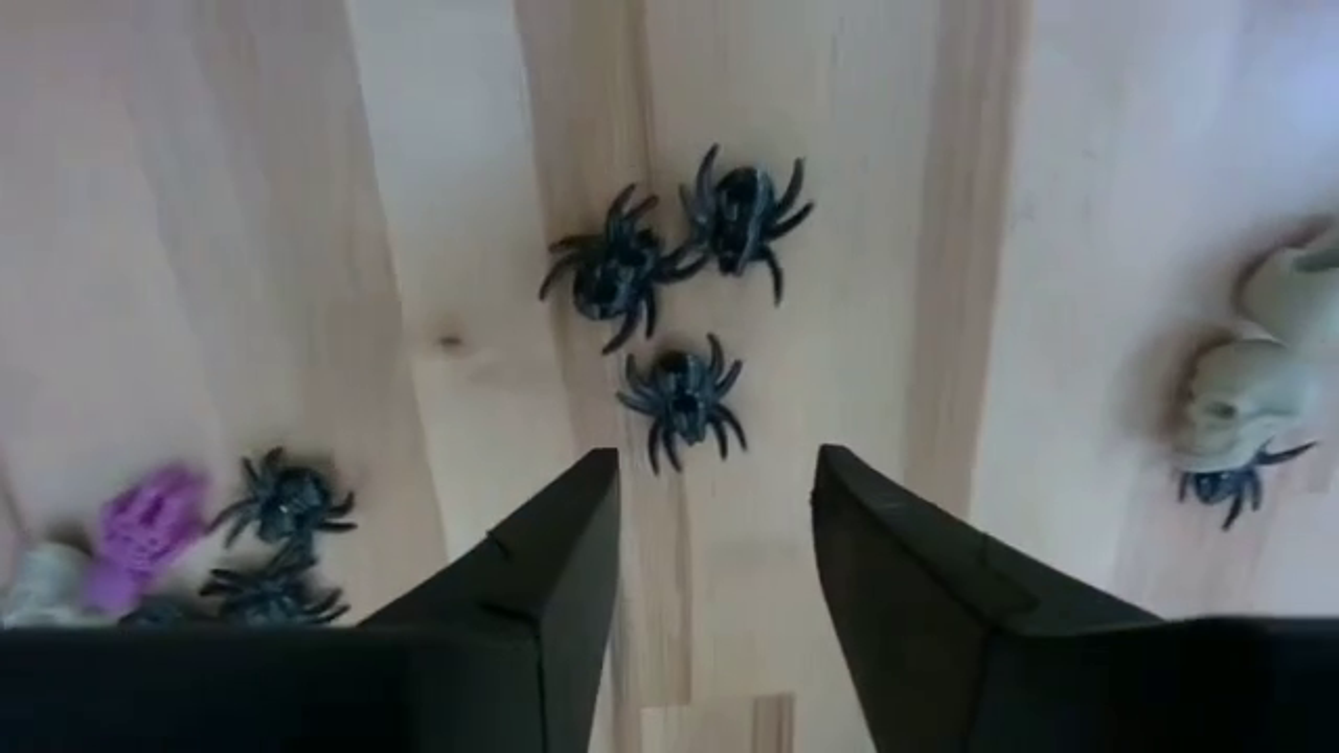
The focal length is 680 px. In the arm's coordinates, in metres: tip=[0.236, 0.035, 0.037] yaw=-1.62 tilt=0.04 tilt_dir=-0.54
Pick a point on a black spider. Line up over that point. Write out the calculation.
Black spider: at (685, 385)
Spot straight below the gripper: (708, 392)
Offset right in the image ≈ -0.005 m
Offset up in the image ≈ 0.002 m
Image right, in the arm's axes = (cos(yaw), sin(yaw)) = (cos(-1.62), sin(-1.62)) = (-0.049, -0.999)
Image up, in the arm's axes = (-sin(yaw), cos(yaw)) = (0.999, -0.049)
Move = offset right × image right + offset up × image up = -0.005 × (-0.049, -0.999) + 0.002 × (0.999, -0.049) = (0.002, 0.005) m
Goal = tip + move = (0.236, 0.035) + (0.002, 0.005) = (0.238, 0.040) m
Length of the move = √(0.002² + 0.005²) = 0.005 m
Lined up before moving (within 0.02 m)? 0.005 < 0.02, so yes
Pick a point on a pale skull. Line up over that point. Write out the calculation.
Pale skull: at (1252, 385)
Spot straight below the gripper: (708, 392)
Offset right in the image ≈ 0.122 m
Offset up in the image ≈ 0.003 m
Image right, in the arm's axes = (cos(yaw), sin(yaw)) = (cos(-1.62), sin(-1.62)) = (-0.049, -0.999)
Image up, in the arm's axes = (-sin(yaw), cos(yaw)) = (0.999, -0.049)
Move = offset right × image right + offset up × image up = 0.122 × (-0.049, -0.999) + 0.003 × (0.999, -0.049) = (-0.003, -0.122) m
Goal = tip + move = (0.236, 0.035) + (-0.003, -0.122) = (0.233, -0.087) m
Length of the move = √((-0.003)² + (-0.122)²) = 0.122 m
Lined up before moving (within 0.02 m)? 0.122 ≥ 0.02, so no
